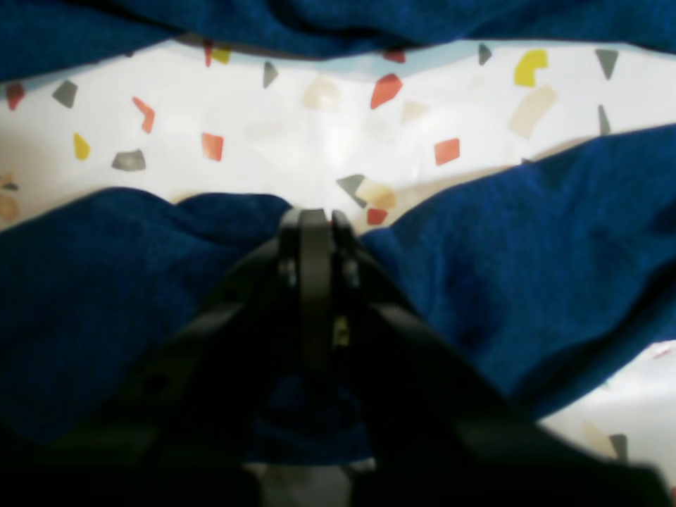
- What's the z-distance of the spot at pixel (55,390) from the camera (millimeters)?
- Roughly 107 mm.
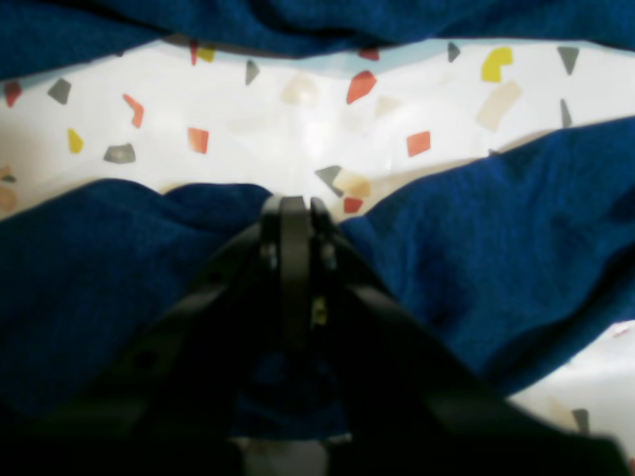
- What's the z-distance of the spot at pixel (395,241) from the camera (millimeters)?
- Roughly 113 mm.
